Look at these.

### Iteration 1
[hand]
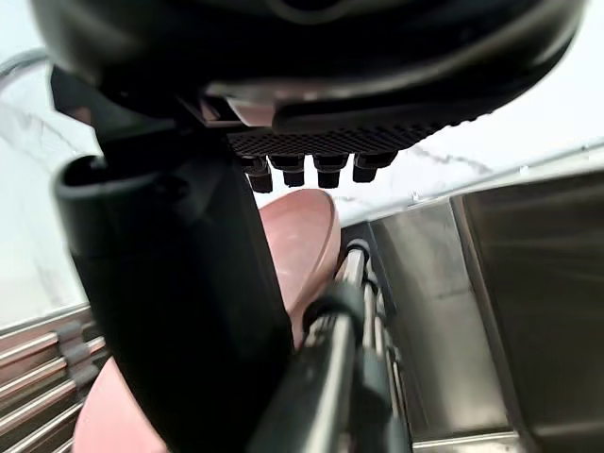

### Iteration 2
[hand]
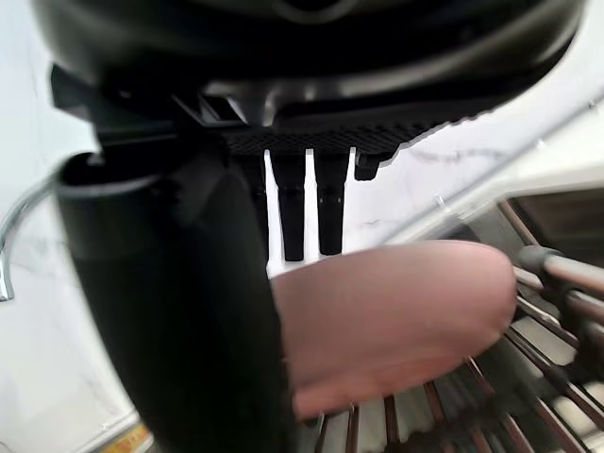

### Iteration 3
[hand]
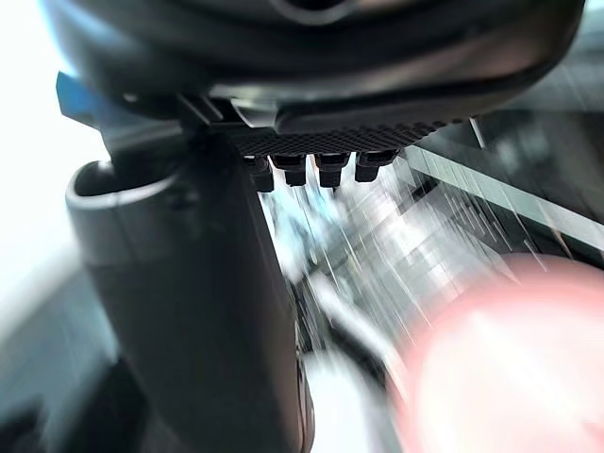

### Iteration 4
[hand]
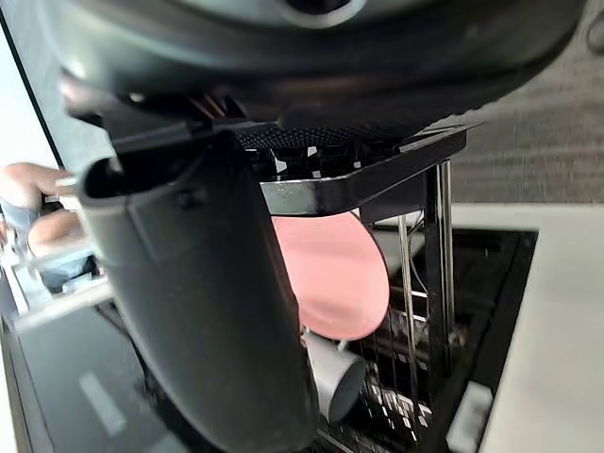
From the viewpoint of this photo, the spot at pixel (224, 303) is 2.3 inches away.
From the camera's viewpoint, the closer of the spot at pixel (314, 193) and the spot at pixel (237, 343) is the spot at pixel (237, 343).
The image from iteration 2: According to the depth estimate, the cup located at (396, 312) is 3.8 inches from the camera.
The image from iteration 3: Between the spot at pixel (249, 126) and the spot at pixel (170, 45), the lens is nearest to the spot at pixel (170, 45).
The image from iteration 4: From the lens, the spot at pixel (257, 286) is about 2.4 inches away.
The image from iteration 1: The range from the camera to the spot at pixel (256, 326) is 2.5 inches.
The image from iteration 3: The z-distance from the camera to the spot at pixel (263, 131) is 2.6 inches.
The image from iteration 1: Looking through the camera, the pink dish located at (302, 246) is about 8.2 inches away.
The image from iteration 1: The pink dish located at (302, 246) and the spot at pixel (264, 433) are 6.5 inches apart.
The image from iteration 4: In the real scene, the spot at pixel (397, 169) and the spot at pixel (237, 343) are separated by 3.0 inches, point to point.
